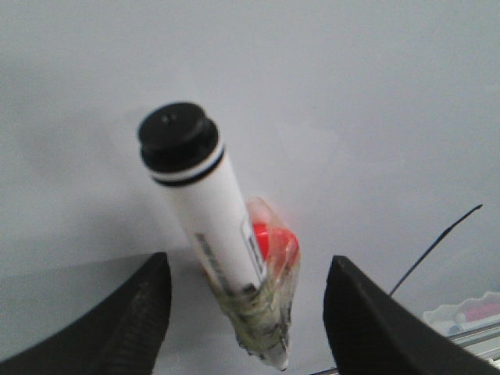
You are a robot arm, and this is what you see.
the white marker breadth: 0.014 m
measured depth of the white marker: 0.067 m
